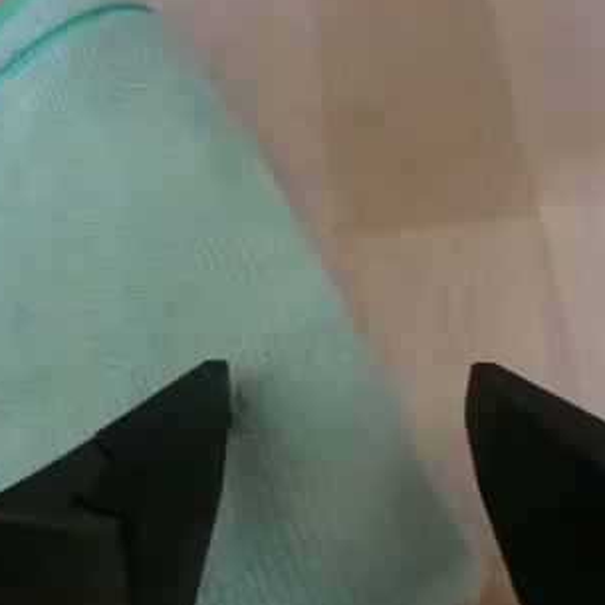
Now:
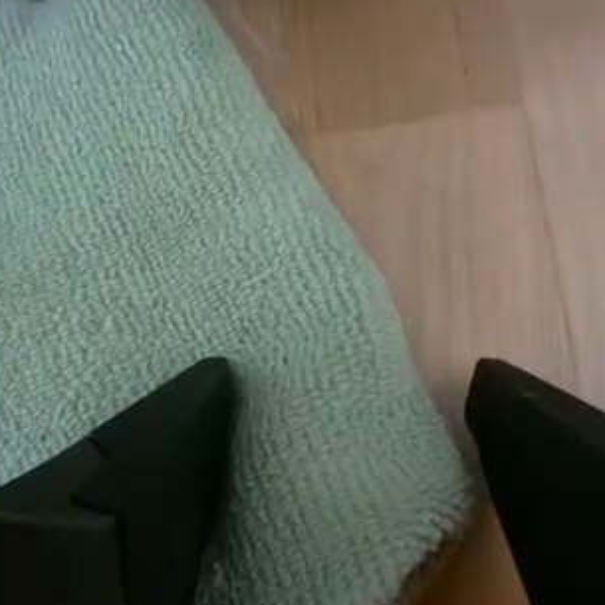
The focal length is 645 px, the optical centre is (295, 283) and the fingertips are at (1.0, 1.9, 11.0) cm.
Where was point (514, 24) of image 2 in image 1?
[525, 139]
